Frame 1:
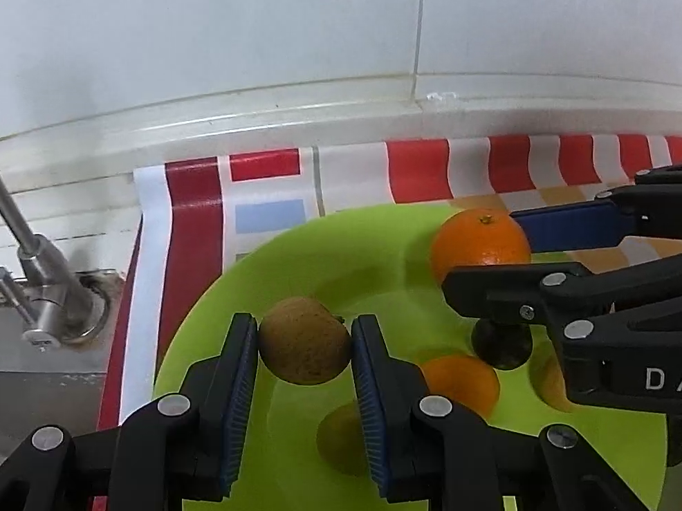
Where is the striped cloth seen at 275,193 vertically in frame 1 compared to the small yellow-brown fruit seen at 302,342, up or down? Up
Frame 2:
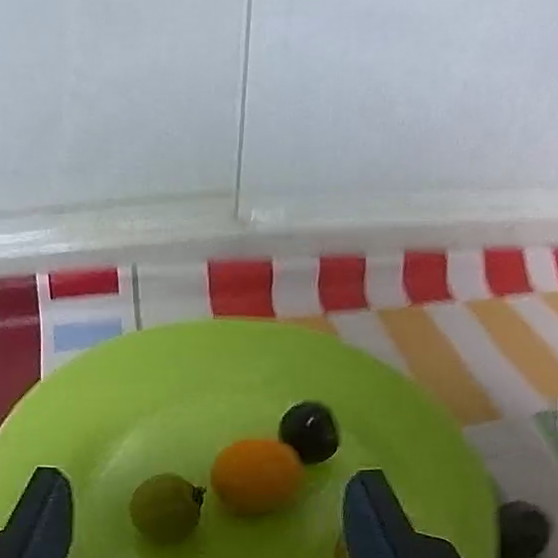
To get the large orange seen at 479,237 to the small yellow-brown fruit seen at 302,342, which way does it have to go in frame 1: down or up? Down
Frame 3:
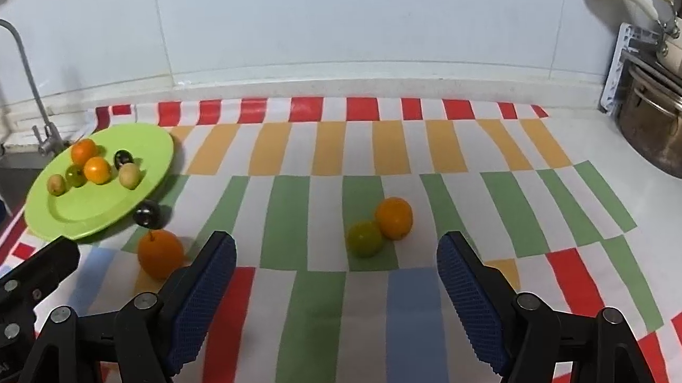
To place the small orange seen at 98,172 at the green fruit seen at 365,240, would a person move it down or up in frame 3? Down
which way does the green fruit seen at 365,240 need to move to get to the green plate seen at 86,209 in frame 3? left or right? Left
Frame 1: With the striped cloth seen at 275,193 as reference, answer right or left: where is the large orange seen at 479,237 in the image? Right
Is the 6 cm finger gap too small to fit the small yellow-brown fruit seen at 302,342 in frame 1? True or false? False
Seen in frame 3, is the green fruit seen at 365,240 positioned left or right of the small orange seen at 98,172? Right
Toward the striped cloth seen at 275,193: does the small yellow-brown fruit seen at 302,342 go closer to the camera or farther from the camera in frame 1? Farther
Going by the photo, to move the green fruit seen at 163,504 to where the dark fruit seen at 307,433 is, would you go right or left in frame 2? Right
